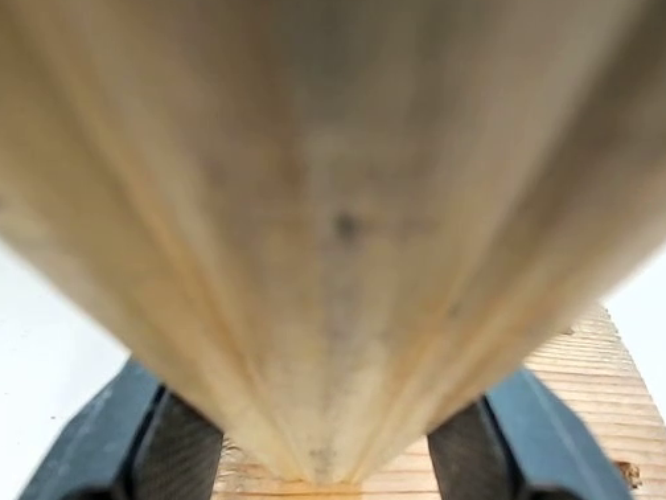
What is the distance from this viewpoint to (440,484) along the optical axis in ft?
0.251

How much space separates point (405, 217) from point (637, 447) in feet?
0.493

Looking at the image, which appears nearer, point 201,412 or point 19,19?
point 19,19

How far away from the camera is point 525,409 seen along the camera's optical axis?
62mm

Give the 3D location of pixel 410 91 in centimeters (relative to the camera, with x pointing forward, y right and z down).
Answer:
(3.7, 0.7, -1.4)

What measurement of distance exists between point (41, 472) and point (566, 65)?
0.081m

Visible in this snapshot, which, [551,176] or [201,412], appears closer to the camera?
[551,176]

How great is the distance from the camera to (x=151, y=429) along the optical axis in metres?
0.061

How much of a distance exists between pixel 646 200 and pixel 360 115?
3.3 centimetres

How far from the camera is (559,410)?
6.3cm

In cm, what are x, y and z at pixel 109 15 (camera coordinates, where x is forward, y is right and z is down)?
(3.4, -1.8, -1.9)

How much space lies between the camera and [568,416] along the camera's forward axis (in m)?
0.062

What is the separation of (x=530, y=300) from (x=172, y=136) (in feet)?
0.152

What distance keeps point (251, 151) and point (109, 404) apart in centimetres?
5.1

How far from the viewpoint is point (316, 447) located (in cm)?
7.4

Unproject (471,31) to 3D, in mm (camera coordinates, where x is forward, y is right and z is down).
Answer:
(34, 11, -18)

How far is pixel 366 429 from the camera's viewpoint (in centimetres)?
7.0

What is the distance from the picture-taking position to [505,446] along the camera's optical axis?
58 mm

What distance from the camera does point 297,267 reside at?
47 mm

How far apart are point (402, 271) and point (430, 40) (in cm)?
2.4
